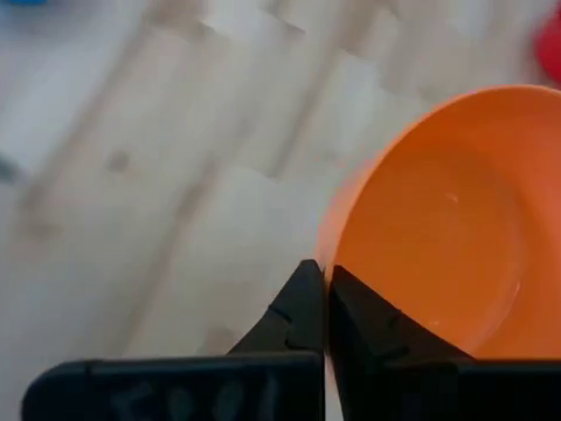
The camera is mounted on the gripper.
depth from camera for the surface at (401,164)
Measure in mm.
About 142 mm.
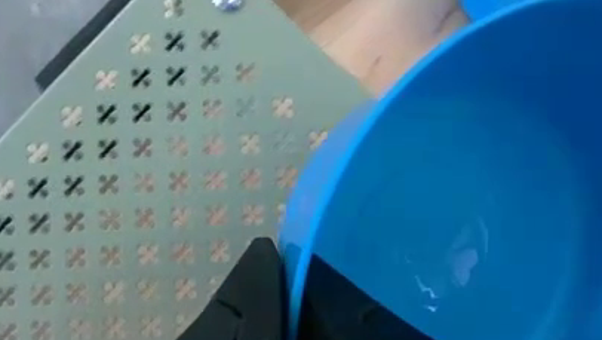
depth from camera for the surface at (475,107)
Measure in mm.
About 133 mm.
